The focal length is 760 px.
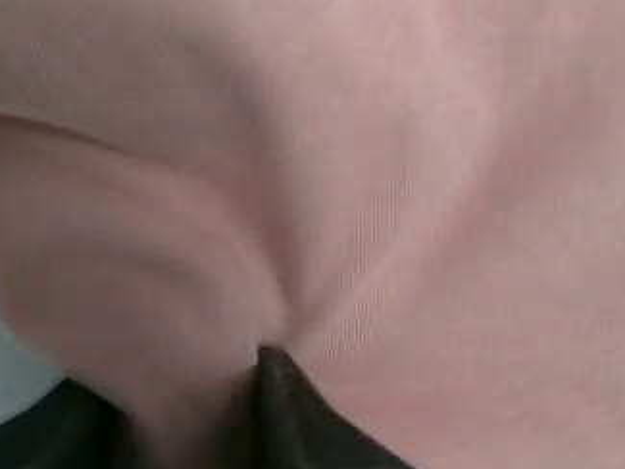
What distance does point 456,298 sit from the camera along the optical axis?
0.549 feet

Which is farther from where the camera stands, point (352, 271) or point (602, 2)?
point (602, 2)

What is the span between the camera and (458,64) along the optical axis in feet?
0.52

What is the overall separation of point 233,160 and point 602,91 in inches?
3.55

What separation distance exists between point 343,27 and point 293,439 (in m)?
0.08

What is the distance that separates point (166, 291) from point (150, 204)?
0.01 meters

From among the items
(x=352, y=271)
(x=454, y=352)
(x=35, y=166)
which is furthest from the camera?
(x=454, y=352)

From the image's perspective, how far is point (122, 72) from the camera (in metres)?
0.12

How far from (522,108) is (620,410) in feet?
0.28

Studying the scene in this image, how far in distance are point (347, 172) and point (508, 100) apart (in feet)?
0.14

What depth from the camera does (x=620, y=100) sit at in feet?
0.59

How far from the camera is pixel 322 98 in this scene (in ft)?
0.46

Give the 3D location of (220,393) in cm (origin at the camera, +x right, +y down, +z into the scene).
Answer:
(-1.6, 2.8, 13.0)

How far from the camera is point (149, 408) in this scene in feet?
0.40

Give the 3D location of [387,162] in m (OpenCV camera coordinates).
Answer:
(0.014, -0.014, 0.149)

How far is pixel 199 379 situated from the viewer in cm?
12.7

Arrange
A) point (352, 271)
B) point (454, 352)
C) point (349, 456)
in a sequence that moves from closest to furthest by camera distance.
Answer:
point (349, 456), point (352, 271), point (454, 352)

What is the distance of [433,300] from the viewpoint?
0.538 feet

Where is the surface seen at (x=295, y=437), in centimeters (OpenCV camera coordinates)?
(-0.2, 2.8, 10.3)

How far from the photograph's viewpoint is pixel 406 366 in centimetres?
16.5

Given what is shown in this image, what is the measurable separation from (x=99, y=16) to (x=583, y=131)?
111mm

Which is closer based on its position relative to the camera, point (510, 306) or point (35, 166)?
point (35, 166)

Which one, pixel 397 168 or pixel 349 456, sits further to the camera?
pixel 397 168
